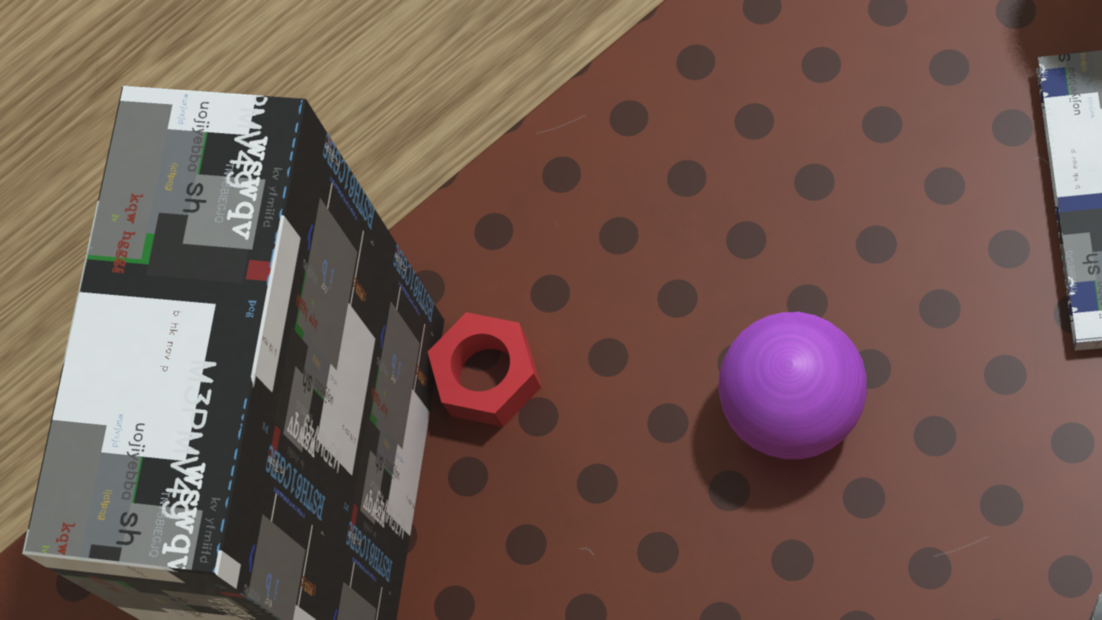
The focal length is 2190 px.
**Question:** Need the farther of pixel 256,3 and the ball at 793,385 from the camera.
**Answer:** pixel 256,3

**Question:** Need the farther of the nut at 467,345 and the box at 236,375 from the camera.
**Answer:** nut

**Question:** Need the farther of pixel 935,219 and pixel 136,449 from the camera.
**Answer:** pixel 935,219

